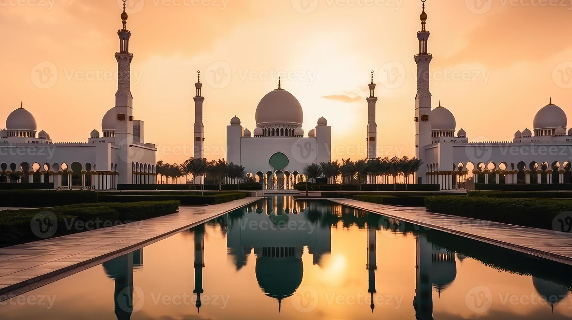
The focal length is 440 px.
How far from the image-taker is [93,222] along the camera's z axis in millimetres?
12242

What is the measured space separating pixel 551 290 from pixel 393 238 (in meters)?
5.09

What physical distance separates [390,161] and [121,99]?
29.8 m

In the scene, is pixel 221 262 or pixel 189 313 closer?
pixel 189 313

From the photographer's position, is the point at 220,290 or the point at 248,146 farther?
the point at 248,146

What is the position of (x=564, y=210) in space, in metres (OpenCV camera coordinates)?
(7.29, 1.32, 11.65)

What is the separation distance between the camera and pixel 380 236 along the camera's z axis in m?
11.4

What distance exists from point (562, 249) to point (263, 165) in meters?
53.0

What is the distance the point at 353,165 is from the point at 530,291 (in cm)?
4142

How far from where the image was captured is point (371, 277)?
6.96m

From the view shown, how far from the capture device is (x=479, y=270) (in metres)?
7.32

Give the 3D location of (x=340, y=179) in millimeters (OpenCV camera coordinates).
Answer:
(7499, 2701, 60688)

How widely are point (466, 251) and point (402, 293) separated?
3.77 m

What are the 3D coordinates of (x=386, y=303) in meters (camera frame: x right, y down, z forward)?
(1.26, 1.79, 5.55)

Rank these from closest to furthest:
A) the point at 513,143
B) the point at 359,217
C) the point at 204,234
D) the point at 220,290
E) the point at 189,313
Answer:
the point at 189,313 < the point at 220,290 < the point at 204,234 < the point at 359,217 < the point at 513,143

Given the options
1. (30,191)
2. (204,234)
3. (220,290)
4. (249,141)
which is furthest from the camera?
(249,141)

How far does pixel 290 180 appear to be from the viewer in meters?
61.4

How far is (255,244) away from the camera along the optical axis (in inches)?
400

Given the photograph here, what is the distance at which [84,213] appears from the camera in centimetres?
1202

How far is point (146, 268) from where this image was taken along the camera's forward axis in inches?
292

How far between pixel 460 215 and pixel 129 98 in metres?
40.7

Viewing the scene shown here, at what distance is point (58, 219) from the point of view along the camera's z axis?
10.7m

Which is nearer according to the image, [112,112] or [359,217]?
[359,217]
